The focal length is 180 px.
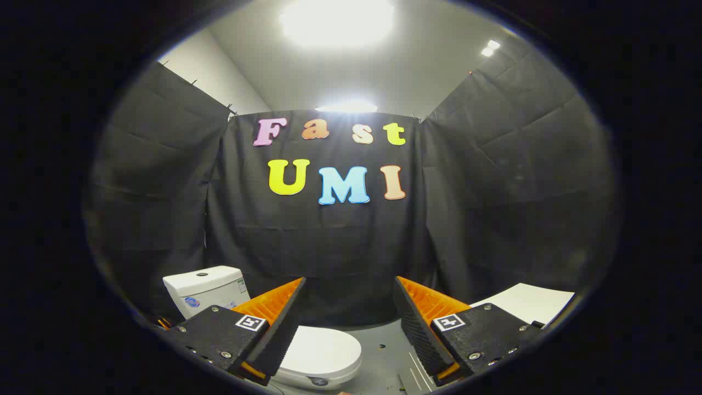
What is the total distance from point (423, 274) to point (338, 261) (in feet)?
1.984

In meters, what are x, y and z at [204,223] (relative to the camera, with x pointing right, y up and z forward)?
(-1.104, -0.153, 0.967)

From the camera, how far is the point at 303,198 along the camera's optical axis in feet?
3.918

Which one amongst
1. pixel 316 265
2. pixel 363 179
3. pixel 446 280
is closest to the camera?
pixel 446 280

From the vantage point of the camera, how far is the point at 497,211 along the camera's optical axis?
26.39 inches

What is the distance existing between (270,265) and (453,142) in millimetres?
1544

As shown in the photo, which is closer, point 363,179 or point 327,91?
point 363,179

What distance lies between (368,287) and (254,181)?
1.173 meters

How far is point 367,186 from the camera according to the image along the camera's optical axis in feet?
4.187

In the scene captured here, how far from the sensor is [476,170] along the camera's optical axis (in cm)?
81.9

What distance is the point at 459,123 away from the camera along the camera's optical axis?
0.933 m

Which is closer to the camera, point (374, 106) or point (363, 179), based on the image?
point (363, 179)

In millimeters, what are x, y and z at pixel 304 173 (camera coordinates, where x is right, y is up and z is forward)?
(-377, 265, 1258)

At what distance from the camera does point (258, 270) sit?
1.006 meters

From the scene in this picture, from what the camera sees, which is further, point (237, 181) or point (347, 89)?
point (347, 89)

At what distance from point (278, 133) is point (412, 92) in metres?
2.349

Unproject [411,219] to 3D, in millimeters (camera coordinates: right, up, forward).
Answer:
(395, -118, 1238)

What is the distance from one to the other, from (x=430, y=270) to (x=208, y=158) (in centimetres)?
196.1

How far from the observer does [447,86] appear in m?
1.993

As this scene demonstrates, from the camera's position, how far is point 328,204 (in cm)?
120.1

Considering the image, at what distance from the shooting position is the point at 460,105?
2.865ft

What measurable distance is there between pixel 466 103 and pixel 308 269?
159.8 cm

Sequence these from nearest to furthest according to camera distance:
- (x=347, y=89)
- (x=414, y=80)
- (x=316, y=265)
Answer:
(x=316, y=265) < (x=414, y=80) < (x=347, y=89)
